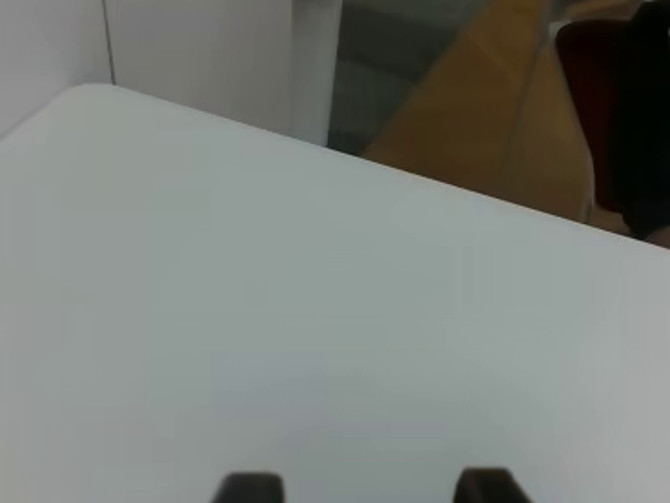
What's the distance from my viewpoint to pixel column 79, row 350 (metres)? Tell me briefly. Pixel column 79, row 350 sits about 0.545 meters away.
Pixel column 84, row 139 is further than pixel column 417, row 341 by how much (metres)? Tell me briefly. Something like 0.133 meters.
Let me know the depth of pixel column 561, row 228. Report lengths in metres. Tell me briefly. 0.639 meters, roughly.
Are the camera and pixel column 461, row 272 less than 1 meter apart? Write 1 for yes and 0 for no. 1
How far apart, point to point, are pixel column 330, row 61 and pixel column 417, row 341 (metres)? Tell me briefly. They're about 1.184 meters apart.
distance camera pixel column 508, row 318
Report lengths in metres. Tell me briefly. 0.578 meters.
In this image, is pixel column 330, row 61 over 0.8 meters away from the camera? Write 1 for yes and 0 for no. 1
